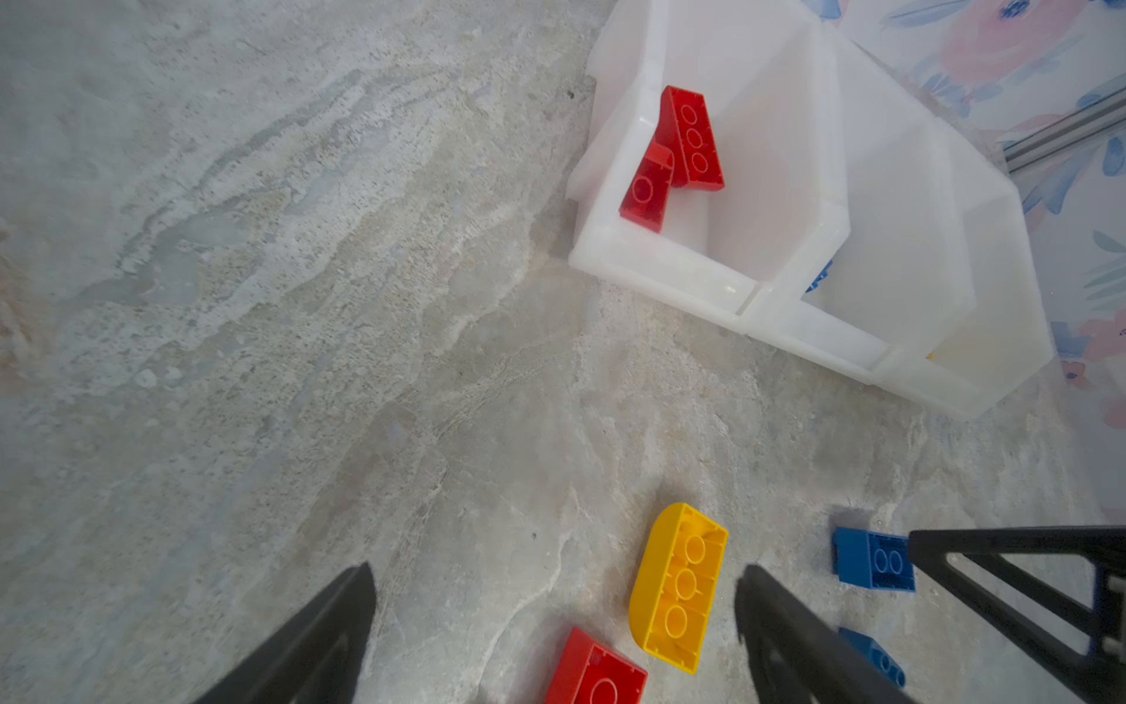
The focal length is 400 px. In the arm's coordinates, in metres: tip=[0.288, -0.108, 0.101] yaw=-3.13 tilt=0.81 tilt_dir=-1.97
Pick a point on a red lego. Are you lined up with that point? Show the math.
Red lego: at (596, 676)
Where the gripper would land, going straight down: (469, 537)
Error right in the image: about 0.051 m
Error up in the image: about -0.051 m
Image right, in the arm's axes = (cos(yaw), sin(yaw)) = (cos(-3.13), sin(-3.13)) = (-1.000, -0.012)
Image up, in the arm's axes = (-sin(yaw), cos(yaw)) = (0.012, -1.000)
Move = error right * image right + error up * image up = 0.051 * (-1.000, -0.012) + (-0.051) * (0.012, -1.000) = (-0.052, 0.050) m
Goal = tip + move = (0.288, -0.108) + (-0.052, 0.050) = (0.236, -0.058) m
Distance to move = sqrt((-0.052)^2 + 0.050^2) = 0.072 m
Lined up (within 0.02 m)? 0.072 >= 0.02, so no
